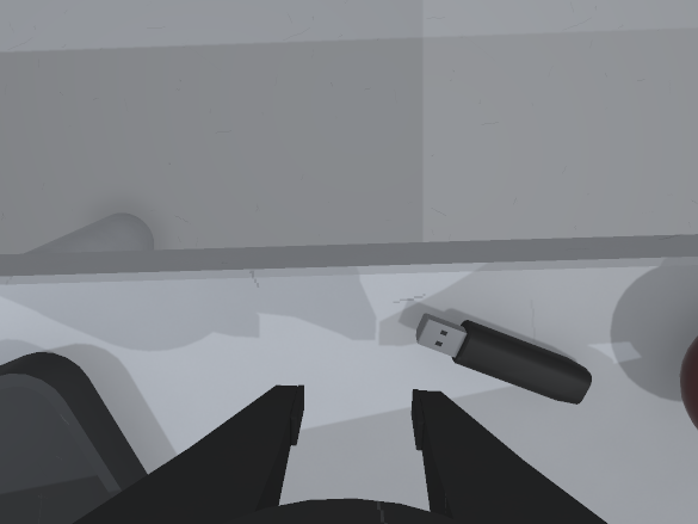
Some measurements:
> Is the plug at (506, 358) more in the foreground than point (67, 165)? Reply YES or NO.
YES.
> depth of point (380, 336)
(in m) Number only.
0.163
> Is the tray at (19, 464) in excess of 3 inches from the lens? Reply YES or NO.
YES.
